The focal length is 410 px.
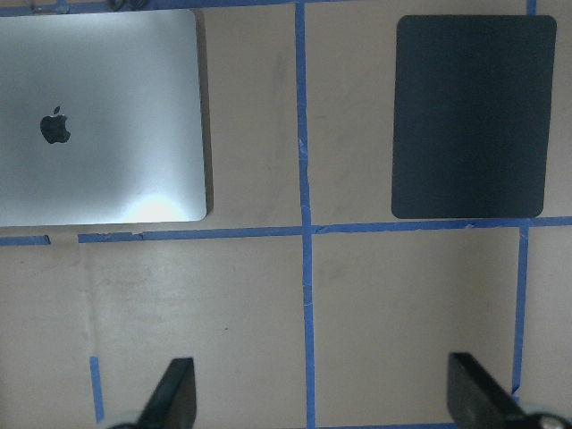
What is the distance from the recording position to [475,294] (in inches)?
18.21

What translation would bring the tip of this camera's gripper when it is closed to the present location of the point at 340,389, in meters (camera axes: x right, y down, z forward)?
(0.046, 0.146, 0.319)

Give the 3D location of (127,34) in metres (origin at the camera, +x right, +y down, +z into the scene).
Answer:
(-0.167, -0.180, 0.419)

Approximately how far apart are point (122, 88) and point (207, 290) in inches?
9.16

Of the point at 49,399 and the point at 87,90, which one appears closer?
the point at 87,90

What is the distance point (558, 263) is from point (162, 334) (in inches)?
17.75

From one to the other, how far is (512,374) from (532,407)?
0.161 feet

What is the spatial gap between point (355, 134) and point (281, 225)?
12.6 cm

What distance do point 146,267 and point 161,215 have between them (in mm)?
63

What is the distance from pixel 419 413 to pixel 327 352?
133mm

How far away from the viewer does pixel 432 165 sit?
0.441 m

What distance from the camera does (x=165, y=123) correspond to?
43.1cm

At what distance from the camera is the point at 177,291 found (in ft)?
1.514

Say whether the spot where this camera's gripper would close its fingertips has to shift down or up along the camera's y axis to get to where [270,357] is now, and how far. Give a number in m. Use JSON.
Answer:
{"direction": "down", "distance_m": 0.107}

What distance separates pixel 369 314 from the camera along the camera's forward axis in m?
0.466

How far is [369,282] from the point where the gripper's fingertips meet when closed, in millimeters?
311

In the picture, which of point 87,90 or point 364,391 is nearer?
point 87,90

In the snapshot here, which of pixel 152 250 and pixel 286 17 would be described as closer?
pixel 286 17

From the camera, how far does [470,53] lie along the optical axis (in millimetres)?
425

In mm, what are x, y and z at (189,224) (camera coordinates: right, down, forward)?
(-111, 14, 450)

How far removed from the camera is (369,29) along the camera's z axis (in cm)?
42.2

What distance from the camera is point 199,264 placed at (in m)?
0.457

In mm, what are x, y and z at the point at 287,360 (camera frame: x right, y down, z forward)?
(-5, 171, 473)

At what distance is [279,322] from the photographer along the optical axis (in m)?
0.467

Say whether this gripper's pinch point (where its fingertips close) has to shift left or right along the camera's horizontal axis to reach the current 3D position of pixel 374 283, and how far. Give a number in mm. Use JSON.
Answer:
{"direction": "right", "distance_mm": 82}
